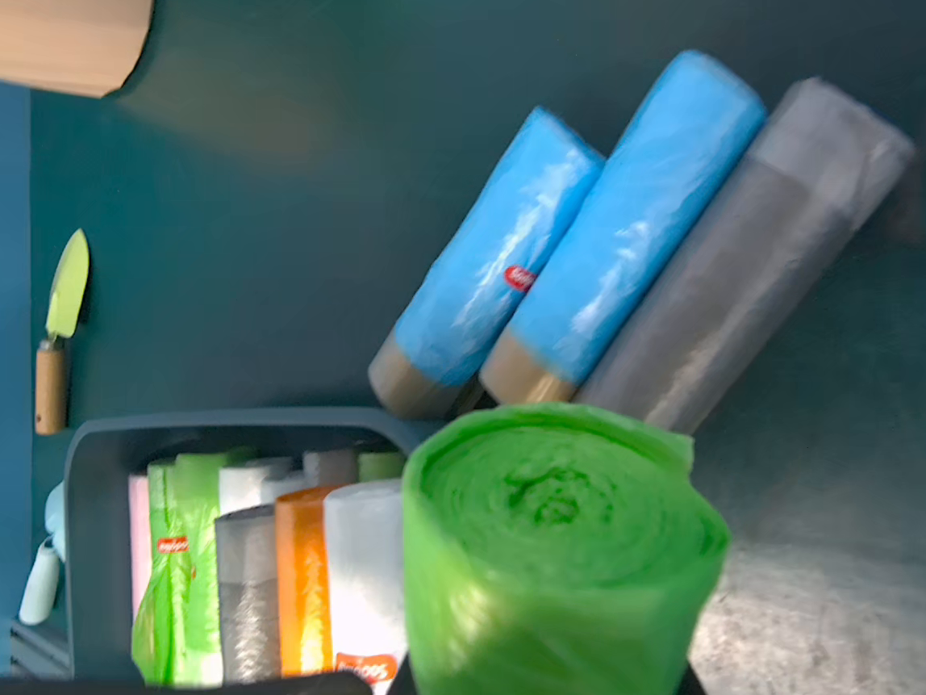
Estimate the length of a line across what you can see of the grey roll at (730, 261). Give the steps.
True span ≈ 4.5 cm
Edge pixels: (690, 233), (796, 306)
Span in pixels = √((796 - 690)² + (306 - 233)²) = 129 px
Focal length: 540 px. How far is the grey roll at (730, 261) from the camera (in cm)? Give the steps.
Depth = focal length × true span / span in pixels = 540 × 4.5 / 129 = 18.8 cm
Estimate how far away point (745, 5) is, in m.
0.227
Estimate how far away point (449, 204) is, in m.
0.305
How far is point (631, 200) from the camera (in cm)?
21.5
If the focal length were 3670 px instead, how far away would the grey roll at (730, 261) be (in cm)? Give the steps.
Depth = focal length × true span / span in pixels = 3670 × 4.5 / 129 = 128.0 cm
